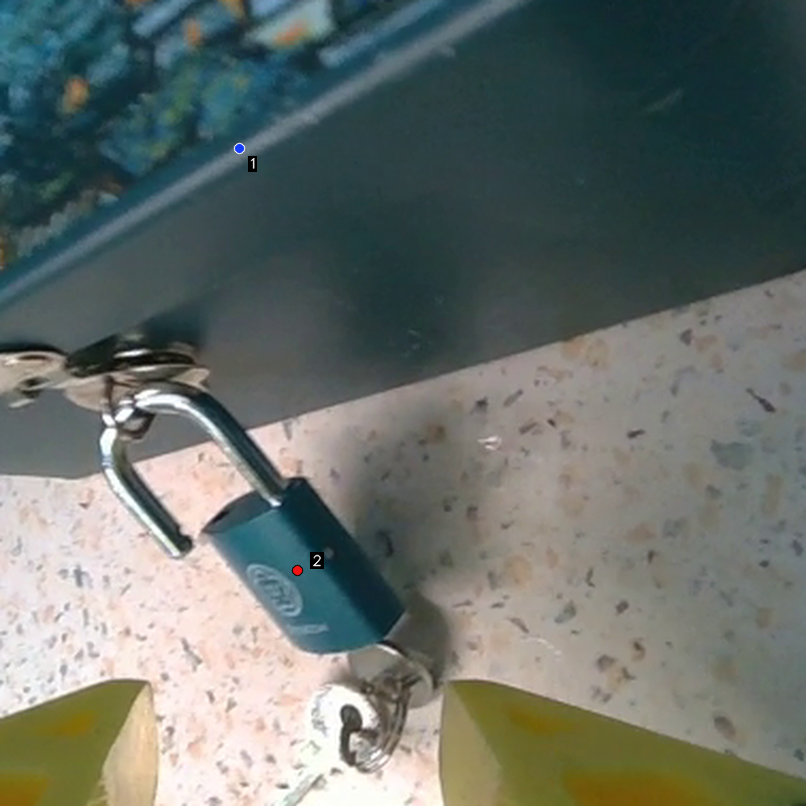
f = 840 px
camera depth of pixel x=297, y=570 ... 11.7cm
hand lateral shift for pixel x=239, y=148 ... 0.4cm to the left
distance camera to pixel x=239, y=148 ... 5.8cm
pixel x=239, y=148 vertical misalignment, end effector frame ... 6.3cm up
